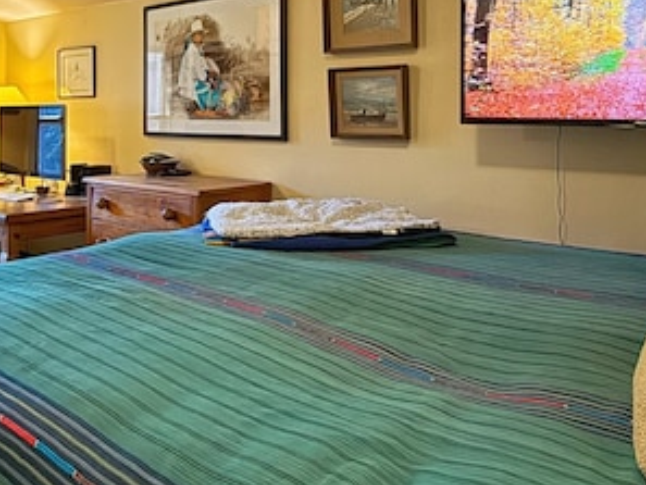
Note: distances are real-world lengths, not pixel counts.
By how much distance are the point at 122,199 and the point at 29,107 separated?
1228mm

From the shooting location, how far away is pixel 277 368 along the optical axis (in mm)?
1115

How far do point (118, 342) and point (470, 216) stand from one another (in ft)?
5.59

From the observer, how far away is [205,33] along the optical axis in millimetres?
3183

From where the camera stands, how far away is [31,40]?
412 cm

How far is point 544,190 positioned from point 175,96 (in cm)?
192

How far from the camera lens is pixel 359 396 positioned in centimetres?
104

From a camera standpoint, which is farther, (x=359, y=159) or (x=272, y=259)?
(x=359, y=159)

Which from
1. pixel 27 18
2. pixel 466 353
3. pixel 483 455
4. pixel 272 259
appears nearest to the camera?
pixel 483 455

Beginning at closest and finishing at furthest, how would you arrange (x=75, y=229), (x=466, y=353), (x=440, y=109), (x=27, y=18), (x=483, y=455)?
(x=483, y=455) → (x=466, y=353) → (x=440, y=109) → (x=75, y=229) → (x=27, y=18)

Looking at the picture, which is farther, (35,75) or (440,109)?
(35,75)

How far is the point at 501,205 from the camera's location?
2512 millimetres

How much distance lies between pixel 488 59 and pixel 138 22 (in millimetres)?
2146

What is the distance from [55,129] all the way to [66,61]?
0.57m

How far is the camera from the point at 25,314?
1.31 m

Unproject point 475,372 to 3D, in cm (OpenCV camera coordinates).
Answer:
(24, 20, 115)

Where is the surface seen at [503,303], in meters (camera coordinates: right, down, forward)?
(0.38, 0.12, 1.51)

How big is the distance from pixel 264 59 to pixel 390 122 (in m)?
0.74

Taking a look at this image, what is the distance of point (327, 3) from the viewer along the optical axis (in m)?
2.75

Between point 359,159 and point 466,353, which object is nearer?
point 466,353

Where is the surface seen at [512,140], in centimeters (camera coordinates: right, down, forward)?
(67, -38, 245)

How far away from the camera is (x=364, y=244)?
210cm

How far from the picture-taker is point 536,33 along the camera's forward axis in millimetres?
2082
